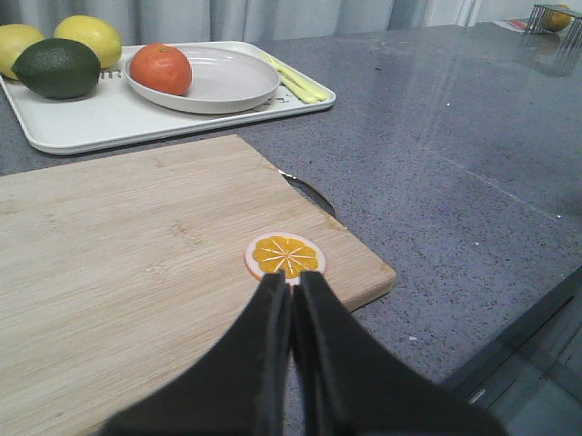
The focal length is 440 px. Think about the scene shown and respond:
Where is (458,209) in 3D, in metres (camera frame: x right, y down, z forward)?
(0.164, 0.011, 0.439)

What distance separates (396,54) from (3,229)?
2.450 ft

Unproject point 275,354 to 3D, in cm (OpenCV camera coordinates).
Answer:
(-0.3, 3.0, 8.5)

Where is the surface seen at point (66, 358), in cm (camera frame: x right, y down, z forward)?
(-11.9, 8.5, 23.9)

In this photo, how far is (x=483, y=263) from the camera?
37.5 cm

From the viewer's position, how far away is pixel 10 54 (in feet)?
1.66

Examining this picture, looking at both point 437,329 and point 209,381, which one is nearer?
point 209,381

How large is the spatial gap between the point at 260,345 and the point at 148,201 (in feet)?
0.99

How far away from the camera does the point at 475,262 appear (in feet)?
1.23

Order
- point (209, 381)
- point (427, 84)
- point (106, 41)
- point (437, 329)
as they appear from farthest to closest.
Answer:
1. point (427, 84)
2. point (106, 41)
3. point (437, 329)
4. point (209, 381)

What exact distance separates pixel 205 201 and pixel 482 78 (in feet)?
2.10

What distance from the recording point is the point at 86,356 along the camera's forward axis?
241mm

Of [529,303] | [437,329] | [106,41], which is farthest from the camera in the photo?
[106,41]

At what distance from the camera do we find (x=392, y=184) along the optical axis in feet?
1.52

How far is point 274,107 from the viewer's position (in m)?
0.58

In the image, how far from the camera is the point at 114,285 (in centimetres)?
28.4

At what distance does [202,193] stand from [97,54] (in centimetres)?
30.4

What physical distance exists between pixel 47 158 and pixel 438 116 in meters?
0.49

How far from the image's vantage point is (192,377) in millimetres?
70

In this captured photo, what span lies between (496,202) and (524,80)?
482 millimetres

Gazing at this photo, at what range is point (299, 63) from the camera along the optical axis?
75.5 cm

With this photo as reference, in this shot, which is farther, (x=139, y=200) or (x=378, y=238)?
(x=378, y=238)

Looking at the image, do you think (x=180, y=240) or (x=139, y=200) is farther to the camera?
(x=139, y=200)
